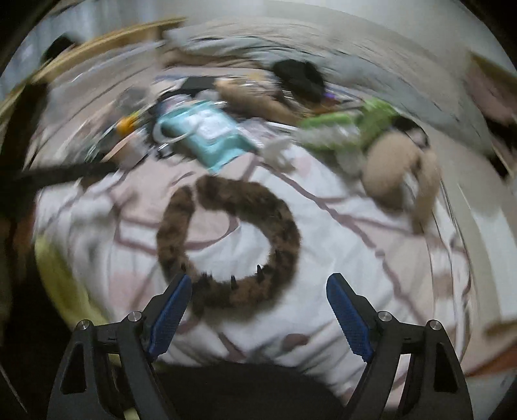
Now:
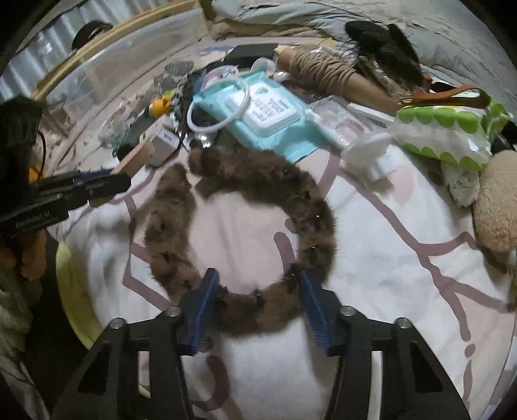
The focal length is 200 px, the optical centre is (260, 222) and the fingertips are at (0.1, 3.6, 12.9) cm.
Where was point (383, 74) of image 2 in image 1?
[291, 99]
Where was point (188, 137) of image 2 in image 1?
[154, 147]
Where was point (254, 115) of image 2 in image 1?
[203, 131]
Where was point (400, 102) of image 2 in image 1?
[302, 117]
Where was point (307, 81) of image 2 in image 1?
[239, 107]
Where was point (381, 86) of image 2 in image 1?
[289, 107]
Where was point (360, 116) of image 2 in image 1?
[274, 129]
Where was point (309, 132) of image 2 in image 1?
[240, 142]
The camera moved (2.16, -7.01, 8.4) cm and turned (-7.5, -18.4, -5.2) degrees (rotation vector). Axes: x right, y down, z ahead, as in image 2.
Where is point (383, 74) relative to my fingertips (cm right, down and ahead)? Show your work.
Same point in image 1: (291, 99)
Lens distortion: too large to triangulate
Depth by eye ~ 15.4 cm
Right of the camera ~ 14.7 cm
Down from the camera ~ -17.7 cm
Offset = (right, down, depth) - fingertips = (14.7, -17.7, 15.4) - (0.1, 3.6, 12.9) = (14.6, -21.3, 2.5) cm
Between the fingers? no
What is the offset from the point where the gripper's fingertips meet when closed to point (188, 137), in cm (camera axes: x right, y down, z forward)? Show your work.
Same point in image 1: (154, 147)
Lens distortion: too large to triangulate
Depth by eye ~ 23.0 cm
Right of the camera ~ -9.3 cm
Down from the camera ~ -11.0 cm
Offset = (right, down, depth) - fingertips = (-9.3, -11.0, 23.0) - (0.1, 3.6, 12.9) = (-9.4, -14.6, 10.1) cm
Between the fingers? no
